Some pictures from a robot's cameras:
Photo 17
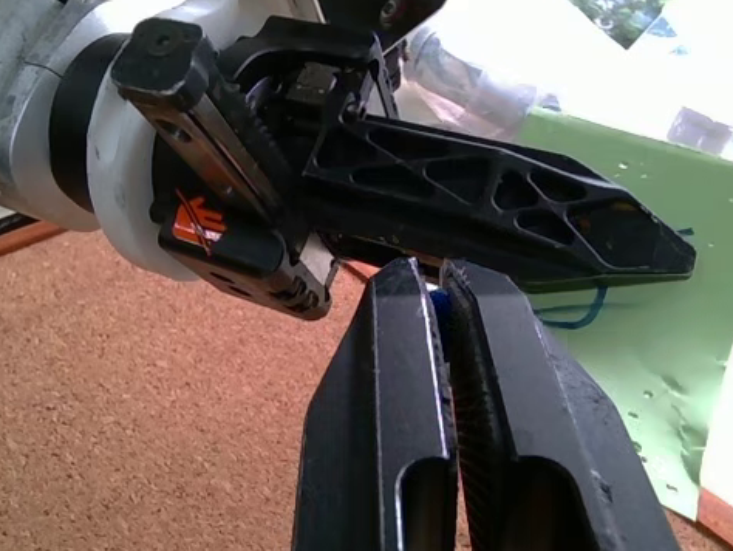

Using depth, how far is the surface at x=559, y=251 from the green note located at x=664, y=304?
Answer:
~2.4 cm
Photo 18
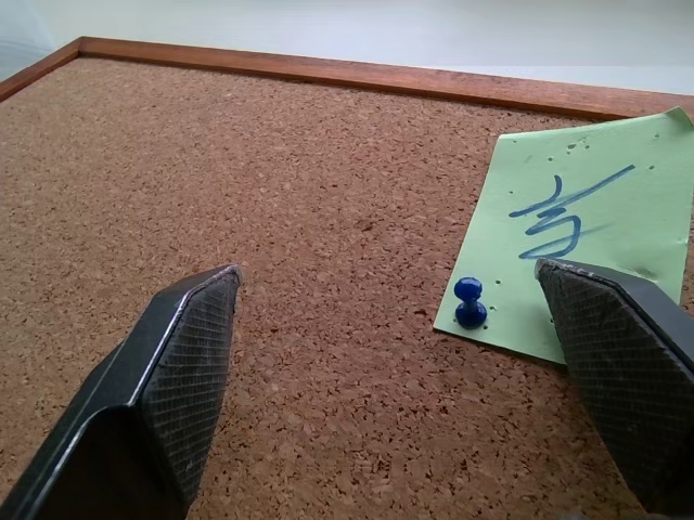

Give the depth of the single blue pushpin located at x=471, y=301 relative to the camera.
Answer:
~10.1 cm
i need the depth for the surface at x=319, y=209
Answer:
~13.9 cm
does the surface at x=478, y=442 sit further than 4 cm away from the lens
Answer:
Yes
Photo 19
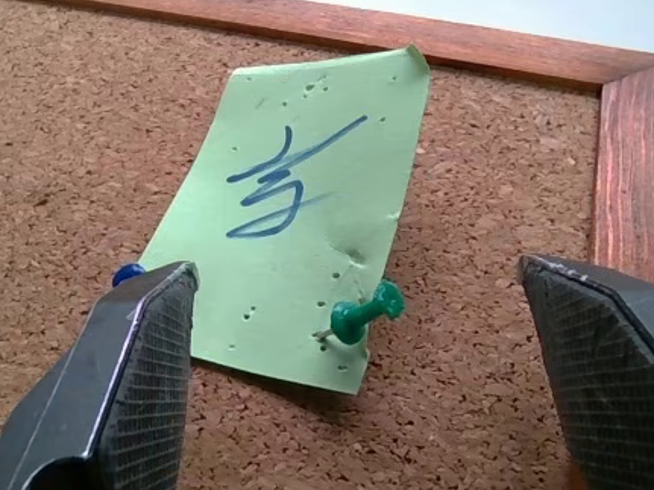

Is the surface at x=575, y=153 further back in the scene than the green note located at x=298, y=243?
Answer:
Yes
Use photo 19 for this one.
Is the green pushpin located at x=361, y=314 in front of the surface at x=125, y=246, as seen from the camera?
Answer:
Yes
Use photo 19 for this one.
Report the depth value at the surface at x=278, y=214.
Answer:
~12.5 cm
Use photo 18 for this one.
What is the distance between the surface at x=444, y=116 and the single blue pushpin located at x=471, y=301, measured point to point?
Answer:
~8.9 cm
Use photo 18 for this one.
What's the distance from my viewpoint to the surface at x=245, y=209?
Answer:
~14.5 cm
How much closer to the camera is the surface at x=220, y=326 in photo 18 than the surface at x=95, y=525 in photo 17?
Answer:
11.6 cm
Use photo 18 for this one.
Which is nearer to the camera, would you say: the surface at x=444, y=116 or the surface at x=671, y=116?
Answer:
The surface at x=671, y=116
